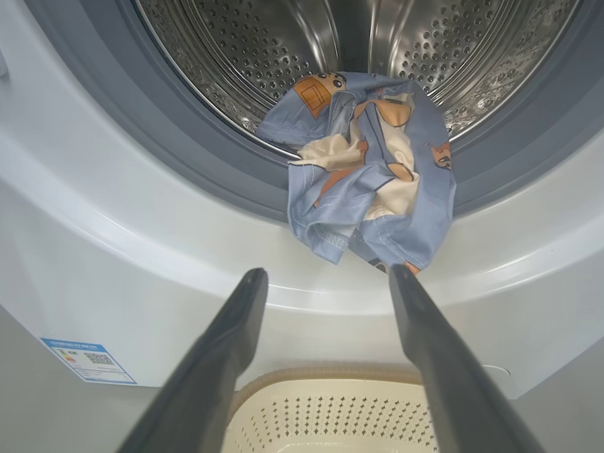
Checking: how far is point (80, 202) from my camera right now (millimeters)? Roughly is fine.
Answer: 214 millimeters.
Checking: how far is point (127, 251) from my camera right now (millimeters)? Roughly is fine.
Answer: 231 millimeters.
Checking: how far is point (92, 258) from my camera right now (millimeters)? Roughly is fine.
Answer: 233 millimeters.
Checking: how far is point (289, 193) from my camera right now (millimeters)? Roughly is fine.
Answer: 204 millimeters.
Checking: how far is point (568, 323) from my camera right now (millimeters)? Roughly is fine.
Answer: 258 millimeters.
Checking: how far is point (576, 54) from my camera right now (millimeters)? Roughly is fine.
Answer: 155 millimeters.
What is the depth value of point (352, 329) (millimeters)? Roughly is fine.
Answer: 279 millimeters.
